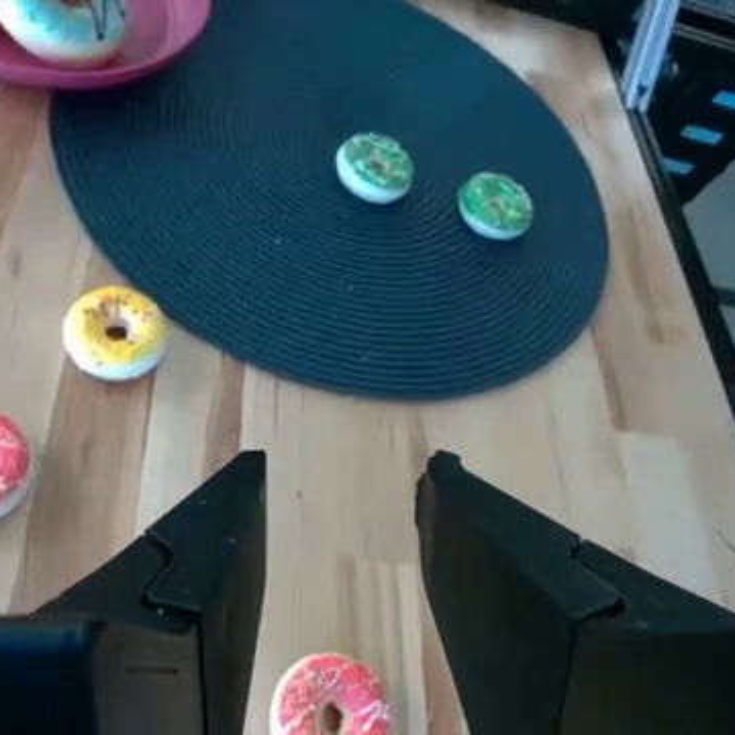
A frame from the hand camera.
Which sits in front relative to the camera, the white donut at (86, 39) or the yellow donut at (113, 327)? yellow donut
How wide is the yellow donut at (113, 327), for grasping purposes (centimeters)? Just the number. 4.6
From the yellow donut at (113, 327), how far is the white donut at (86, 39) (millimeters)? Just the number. 183
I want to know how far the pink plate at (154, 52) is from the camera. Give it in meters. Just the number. 0.435
